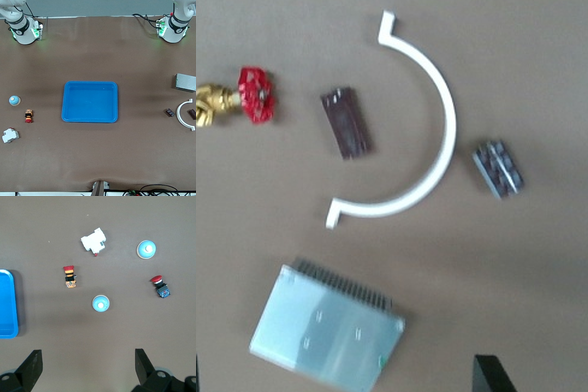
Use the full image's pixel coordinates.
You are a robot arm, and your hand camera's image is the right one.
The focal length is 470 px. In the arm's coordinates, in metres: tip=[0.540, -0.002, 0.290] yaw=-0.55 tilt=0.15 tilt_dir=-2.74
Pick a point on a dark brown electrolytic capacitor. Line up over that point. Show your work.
Dark brown electrolytic capacitor: pixel (347, 123)
Going straight down, the gripper lands at: (380, 206)
Offset right in the image ≈ -0.030 m
Offset up in the image ≈ 0.077 m
Image right, in the arm's axes = (cos(yaw), sin(yaw)) = (cos(-0.55), sin(-0.55)) = (0.853, -0.523)
Image up, in the arm's axes = (-sin(yaw), cos(yaw)) = (0.523, 0.853)
Move = offset right × image right + offset up × image up = -0.030 × (0.853, -0.523) + 0.077 × (0.523, 0.853) = (0.015, 0.081) m
Target = tip + move = (0.540, -0.002) + (0.015, 0.081) = (0.555, 0.079) m
Length of the move = √(0.015² + 0.081²) = 0.082 m
Lined up already (within 0.02 m)? 0.082 ≥ 0.02, so no
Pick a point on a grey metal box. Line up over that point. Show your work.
Grey metal box: pixel (326, 330)
Going straight down, the gripper lands at: (380, 206)
Offset right in the image ≈ -0.054 m
Offset up in the image ≈ -0.121 m
Image right, in the arm's axes = (cos(yaw), sin(yaw)) = (cos(-0.55), sin(-0.55)) = (0.853, -0.523)
Image up, in the arm's axes = (-sin(yaw), cos(yaw)) = (0.523, 0.853)
Move = offset right × image right + offset up × image up = -0.054 × (0.853, -0.523) + (-0.121) × (0.523, 0.853) = (-0.109, -0.075) m
Target = tip + move = (0.540, -0.002) + (-0.109, -0.075) = (0.431, -0.077) m
Length of the move = √((-0.109)² + (-0.075)²) = 0.132 m
Lined up already (within 0.02 m)? 0.132 ≥ 0.02, so no
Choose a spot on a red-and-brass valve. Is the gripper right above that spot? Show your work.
Red-and-brass valve: pixel (234, 102)
Going straight down, the gripper lands at: (380, 206)
Offset right in the image ≈ -0.129 m
Offset up in the image ≈ 0.098 m
Image right, in the arm's axes = (cos(yaw), sin(yaw)) = (cos(-0.55), sin(-0.55)) = (0.853, -0.523)
Image up, in the arm's axes = (-sin(yaw), cos(yaw)) = (0.523, 0.853)
Move = offset right × image right + offset up × image up = -0.129 × (0.853, -0.523) + 0.098 × (0.523, 0.853) = (-0.059, 0.151) m
Target = tip + move = (0.540, -0.002) + (-0.059, 0.151) = (0.481, 0.149) m
Length of the move = √((-0.059)² + 0.151²) = 0.162 m
Lined up (within 0.02 m)? 0.162 ≥ 0.02, so no
